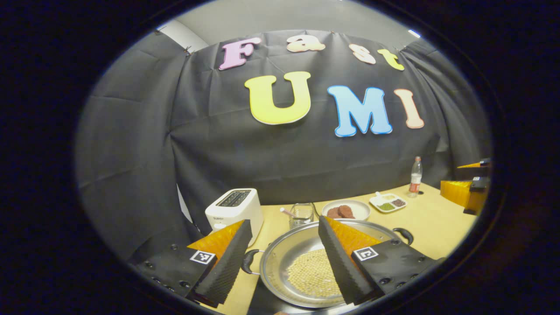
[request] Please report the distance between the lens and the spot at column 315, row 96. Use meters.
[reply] 0.654 m.
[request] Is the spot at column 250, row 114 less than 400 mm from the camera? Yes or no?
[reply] No.
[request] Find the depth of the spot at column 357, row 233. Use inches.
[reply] 3.5 in.
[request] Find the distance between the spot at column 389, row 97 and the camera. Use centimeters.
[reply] 60.0 cm.
